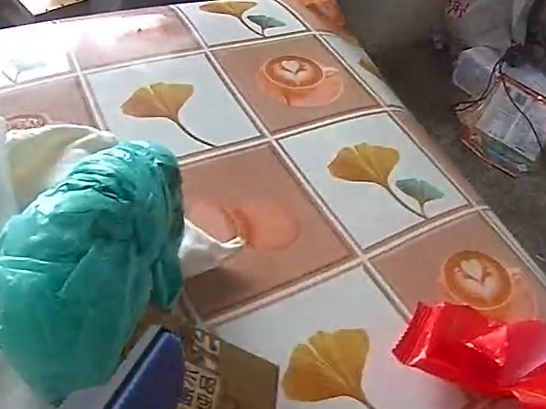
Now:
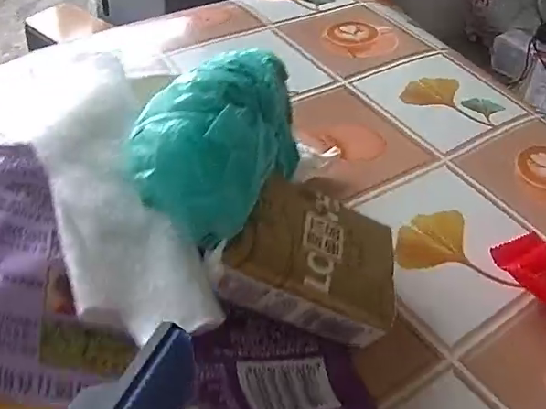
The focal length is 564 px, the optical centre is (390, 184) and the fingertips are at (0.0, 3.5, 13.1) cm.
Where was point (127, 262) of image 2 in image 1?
out of view
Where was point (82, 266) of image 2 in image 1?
out of view
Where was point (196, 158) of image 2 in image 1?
[47, 320]
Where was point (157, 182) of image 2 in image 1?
[5, 340]
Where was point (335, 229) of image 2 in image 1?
[210, 380]
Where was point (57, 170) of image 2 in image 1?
out of view
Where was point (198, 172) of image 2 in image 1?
[49, 337]
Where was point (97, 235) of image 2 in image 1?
out of view
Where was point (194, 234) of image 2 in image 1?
[45, 396]
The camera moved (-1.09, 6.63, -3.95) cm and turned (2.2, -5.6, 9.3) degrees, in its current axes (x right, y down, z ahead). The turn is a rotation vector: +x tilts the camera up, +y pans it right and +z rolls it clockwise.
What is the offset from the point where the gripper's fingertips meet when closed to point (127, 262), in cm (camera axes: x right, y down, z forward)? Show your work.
In image 1: out of view, so can't triangulate
Estimated depth ~ 17.5 cm
Right of the camera ~ -8.9 cm
Down from the camera ~ 2.6 cm
From the fingertips = (right, down, depth) - fingertips = (-8.9, 2.6, 17.5) - (0.0, 3.5, 13.1) = (-8.9, -0.9, 4.4) cm
Between the fingers? no
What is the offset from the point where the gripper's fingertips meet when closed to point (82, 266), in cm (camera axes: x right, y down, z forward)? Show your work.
In image 1: out of view, so can't triangulate
Estimated depth ~ 16.3 cm
Right of the camera ~ -10.0 cm
Down from the camera ~ 2.7 cm
From the fingertips = (right, down, depth) - fingertips = (-10.0, 2.7, 16.3) - (0.0, 3.5, 13.1) = (-10.0, -0.8, 3.2) cm
Between the fingers? no
